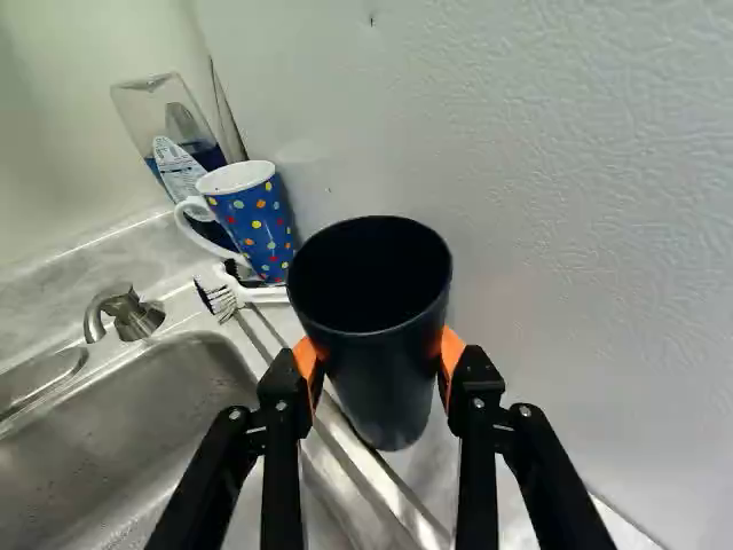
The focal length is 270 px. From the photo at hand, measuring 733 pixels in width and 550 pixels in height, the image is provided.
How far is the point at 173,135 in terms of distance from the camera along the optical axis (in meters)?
0.315

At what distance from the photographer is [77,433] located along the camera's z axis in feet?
0.988

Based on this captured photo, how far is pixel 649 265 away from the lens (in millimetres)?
107

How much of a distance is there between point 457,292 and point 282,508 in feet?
0.521

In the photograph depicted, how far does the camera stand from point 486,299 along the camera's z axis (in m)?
0.182

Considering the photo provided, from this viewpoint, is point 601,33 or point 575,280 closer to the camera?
point 601,33

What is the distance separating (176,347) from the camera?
338mm

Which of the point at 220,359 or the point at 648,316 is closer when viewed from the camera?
the point at 648,316

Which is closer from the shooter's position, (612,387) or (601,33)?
(601,33)

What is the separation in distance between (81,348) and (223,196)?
0.874 ft

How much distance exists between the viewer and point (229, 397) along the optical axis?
1.287 ft

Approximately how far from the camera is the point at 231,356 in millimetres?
331

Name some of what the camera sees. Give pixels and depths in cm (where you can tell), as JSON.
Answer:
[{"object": "black cup", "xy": [385, 395], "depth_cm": 13.4}, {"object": "clear bottle", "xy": [172, 120]}, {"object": "white brush", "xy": [234, 295], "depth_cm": 33.5}, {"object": "blue dotted mug", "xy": [255, 218], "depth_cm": 31.3}]

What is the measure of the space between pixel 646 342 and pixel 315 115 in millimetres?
257

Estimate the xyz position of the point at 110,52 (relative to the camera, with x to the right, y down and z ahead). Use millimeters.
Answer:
(-301, -263, 291)

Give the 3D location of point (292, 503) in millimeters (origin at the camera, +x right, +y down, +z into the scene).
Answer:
(-27, 70, 86)

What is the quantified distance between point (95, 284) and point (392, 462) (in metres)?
0.443

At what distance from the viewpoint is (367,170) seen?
207mm
